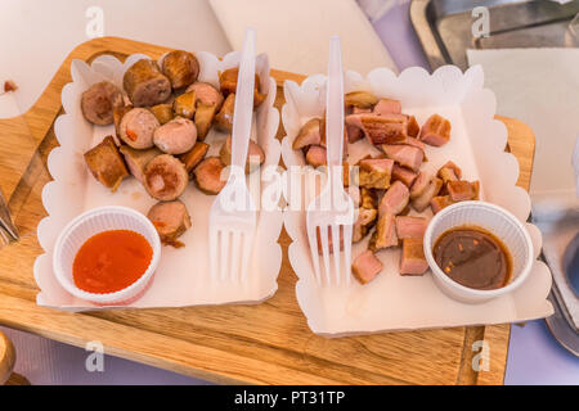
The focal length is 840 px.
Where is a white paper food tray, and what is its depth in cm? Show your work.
Location: (462, 150)
Endpoints: (405, 328), (426, 73)
Size in pixels = sqrt((426 - 405)^2 + (328 - 73)^2) = 256 px
True size ≈ 15.9 cm
Depth = focal length * true size / size in pixels = 840 * 15.9 / 256 = 52.2 cm
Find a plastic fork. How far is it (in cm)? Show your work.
Location: (237, 193)
Endpoints: (227, 280), (250, 28)
Size in pixels = sqrt((250 - 227)^2 + (280 - 28)^2) = 253 px
True size ≈ 15.8 cm
Depth = focal length * true size / size in pixels = 840 * 15.8 / 253 = 52.5 cm
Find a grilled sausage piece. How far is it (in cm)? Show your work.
Location: (107, 163)
Endpoints: (99, 144), (116, 189)
Size in pixels = sqrt((116 - 99)^2 + (189 - 144)^2) = 48 px
True size ≈ 3.1 cm
Depth = focal length * true size / size in pixels = 840 * 3.1 / 48 = 54.2 cm
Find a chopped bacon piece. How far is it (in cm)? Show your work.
Location: (381, 127)
Endpoints: (346, 120), (405, 132)
Size in pixels = sqrt((405 - 346)^2 + (132 - 120)^2) = 60 px
True size ≈ 4.0 cm
Depth = focal length * true size / size in pixels = 840 * 4.0 / 60 = 56.0 cm
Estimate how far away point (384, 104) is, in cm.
56.2
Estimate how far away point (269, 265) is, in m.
0.501
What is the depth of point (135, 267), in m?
0.497
